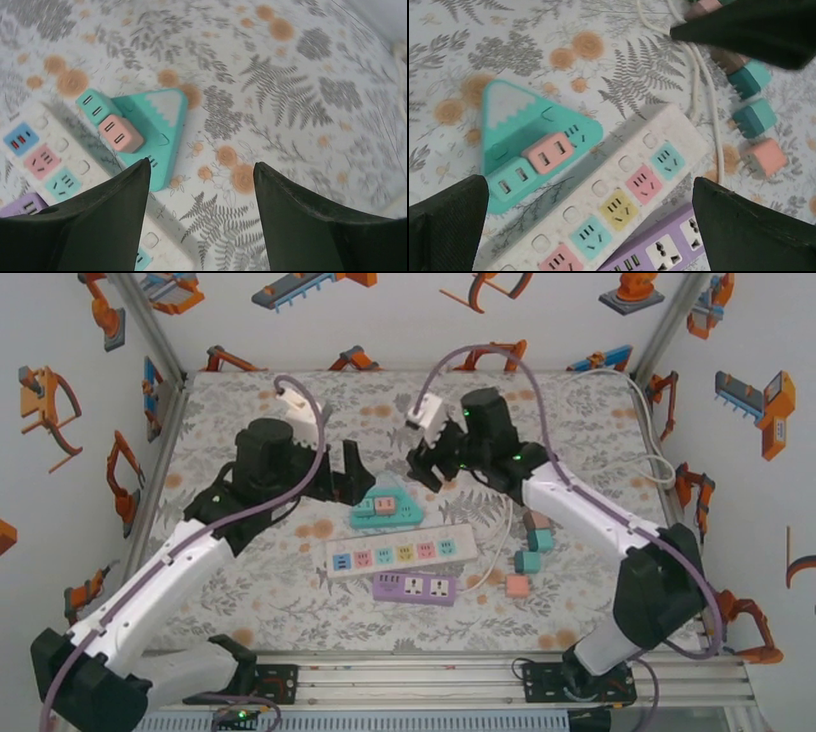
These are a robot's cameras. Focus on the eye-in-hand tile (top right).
In this image, is the pink plug near 548,152 less than 30 cm from the tips of the fingers?
a: No
b: Yes
b
my fingertips and the purple strip near 666,263: how far apart?
a: 15 cm
b: 26 cm
c: 44 cm
d: 9 cm
b
You're trying to reach the teal triangular socket near 508,110. Move left or right?
a: right
b: left
b
how far is the white power strip near 598,229 away from the gripper tips
a: 32 cm
b: 9 cm
c: 14 cm
d: 21 cm
d
Given the gripper's current pointing direction, how far ahead of the fingertips is the teal triangular socket near 508,110?
a: 16 cm
b: 9 cm
c: 27 cm
d: 5 cm
a
